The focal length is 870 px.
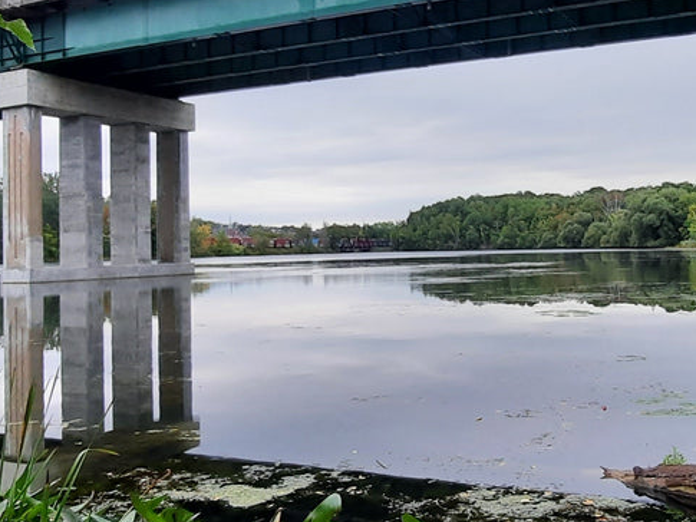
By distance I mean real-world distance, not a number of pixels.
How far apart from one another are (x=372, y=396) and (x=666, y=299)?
12.1 meters

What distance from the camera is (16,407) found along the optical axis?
708cm

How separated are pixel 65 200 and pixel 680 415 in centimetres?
2578

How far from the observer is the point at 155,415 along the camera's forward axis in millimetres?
6923

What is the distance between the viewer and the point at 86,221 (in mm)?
29077

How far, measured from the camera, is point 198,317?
631 inches

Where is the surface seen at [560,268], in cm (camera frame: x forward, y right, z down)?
(3589, 911, 29)

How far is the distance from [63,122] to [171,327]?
56.9 ft

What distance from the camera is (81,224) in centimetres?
2909

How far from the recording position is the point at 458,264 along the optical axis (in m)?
43.4

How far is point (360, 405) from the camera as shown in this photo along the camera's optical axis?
712cm

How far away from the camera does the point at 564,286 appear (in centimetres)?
2319

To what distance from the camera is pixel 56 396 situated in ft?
27.0

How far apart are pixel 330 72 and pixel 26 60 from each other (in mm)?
9007

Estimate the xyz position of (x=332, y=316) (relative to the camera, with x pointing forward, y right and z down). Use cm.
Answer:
(1564, -18, 95)

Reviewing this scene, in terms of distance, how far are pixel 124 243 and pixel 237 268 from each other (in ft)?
49.3

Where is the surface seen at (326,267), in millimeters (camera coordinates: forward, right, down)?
(45663, -831, 246)
